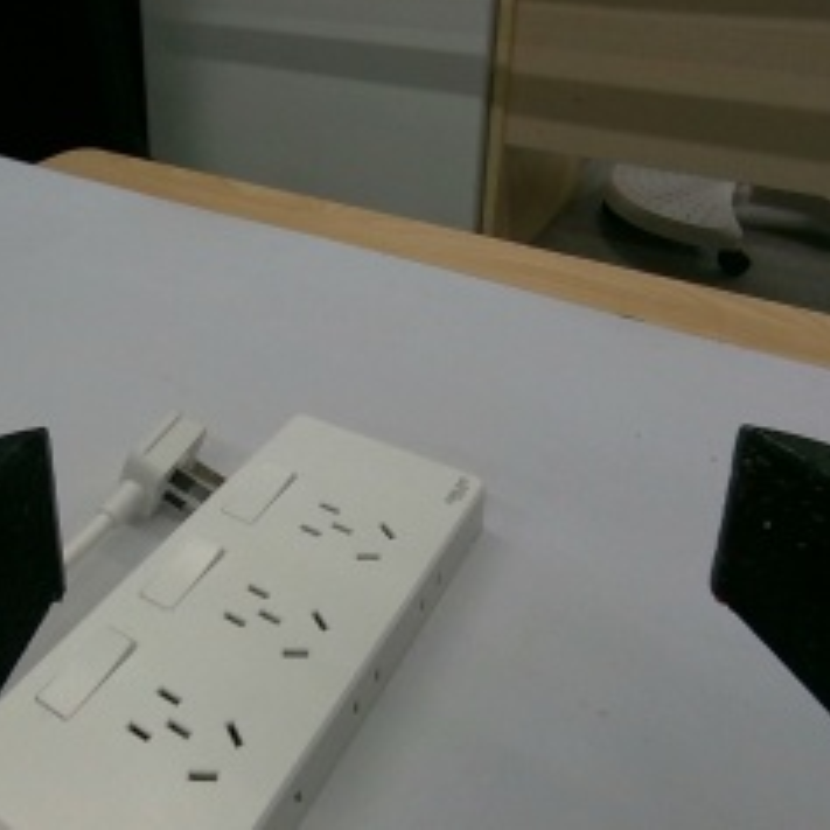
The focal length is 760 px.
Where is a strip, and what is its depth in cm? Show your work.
Position in the image: (257, 635)
Edge pixels: (138, 570), (331, 768)
Apparent span = sqrt((331 - 138)^2 + (768 - 570)^2) = 277 px
Real span ≈ 8.8 cm
Distance = focal length * real span / apparent span = 760 * 8.8 / 277 = 24.1 cm
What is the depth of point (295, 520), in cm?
27.0
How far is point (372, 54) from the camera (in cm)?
148.4
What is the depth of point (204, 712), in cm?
21.2
